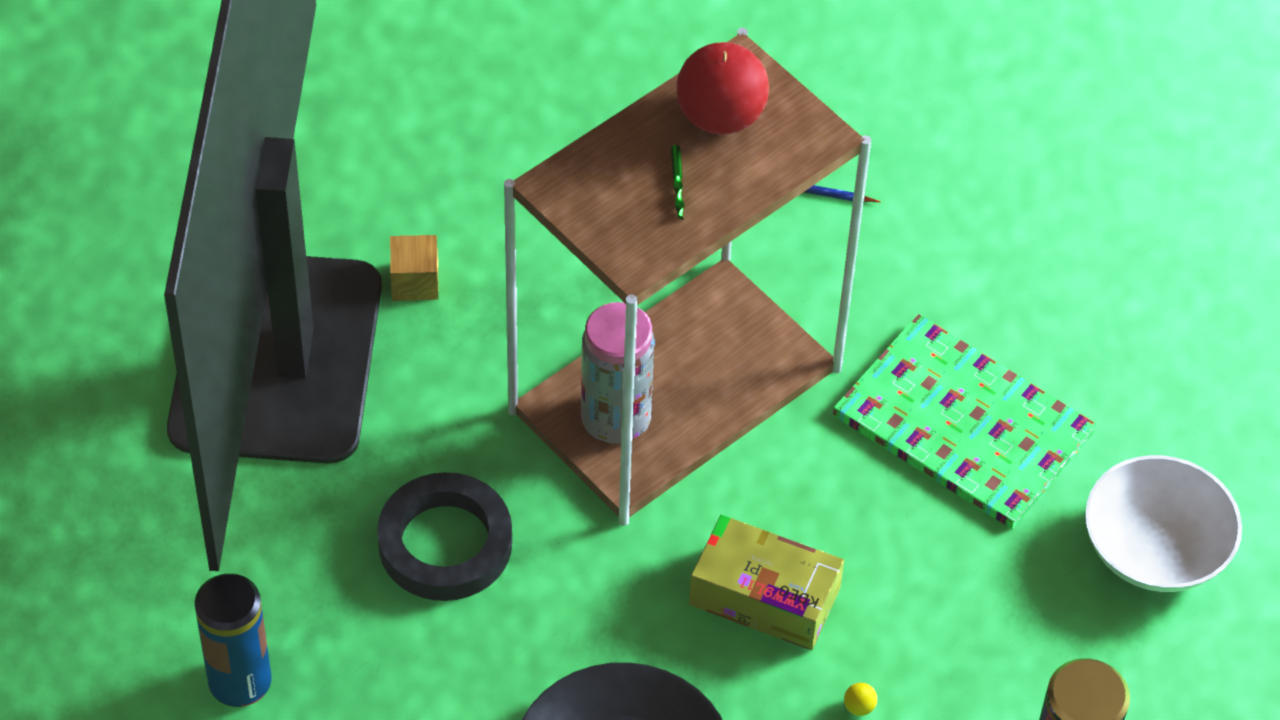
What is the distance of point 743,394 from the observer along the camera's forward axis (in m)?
2.86

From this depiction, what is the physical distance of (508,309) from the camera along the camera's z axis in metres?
2.73

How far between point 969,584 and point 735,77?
0.51m

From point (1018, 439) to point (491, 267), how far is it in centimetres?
50.7

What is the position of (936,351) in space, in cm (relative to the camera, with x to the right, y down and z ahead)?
(26.6, -0.8, 289.0)

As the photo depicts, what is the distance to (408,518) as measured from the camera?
2779 mm

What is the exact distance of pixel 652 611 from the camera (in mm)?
2741

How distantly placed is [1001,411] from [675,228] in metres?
0.44

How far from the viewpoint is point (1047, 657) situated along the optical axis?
8.937ft

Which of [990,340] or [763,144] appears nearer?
[763,144]

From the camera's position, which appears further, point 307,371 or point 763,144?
point 307,371

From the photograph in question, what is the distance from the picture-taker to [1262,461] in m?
2.85

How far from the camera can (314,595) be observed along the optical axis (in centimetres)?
274.2

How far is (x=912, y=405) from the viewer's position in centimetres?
285.5

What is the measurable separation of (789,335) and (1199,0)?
23.31 inches

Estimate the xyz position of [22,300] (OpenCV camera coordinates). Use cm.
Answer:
(-56.0, -5.4, 291.4)

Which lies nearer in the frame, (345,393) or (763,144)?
(763,144)
